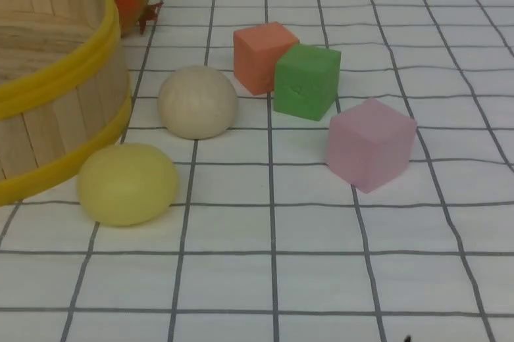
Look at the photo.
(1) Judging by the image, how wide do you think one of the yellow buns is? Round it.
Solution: The real-world width of one of the yellow buns is close to 5 cm.
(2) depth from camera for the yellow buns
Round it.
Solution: The camera is separated from the yellow buns by 31 cm.
